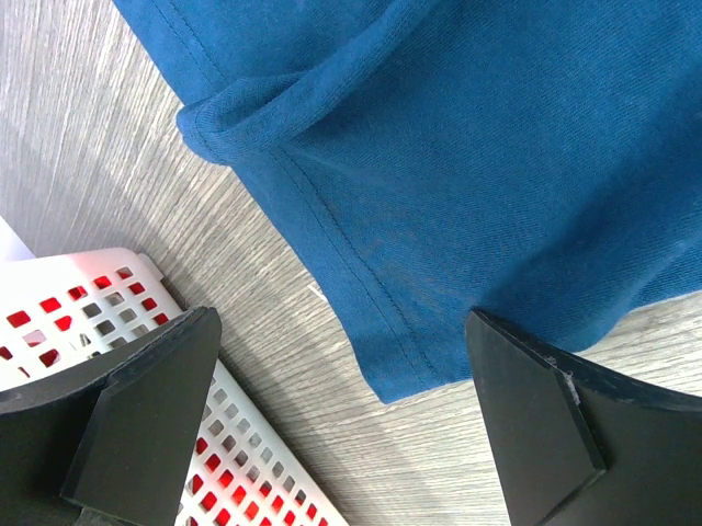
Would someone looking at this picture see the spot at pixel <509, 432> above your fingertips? no
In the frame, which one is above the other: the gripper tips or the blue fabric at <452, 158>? the blue fabric at <452, 158>
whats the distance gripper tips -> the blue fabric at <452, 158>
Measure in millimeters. 64
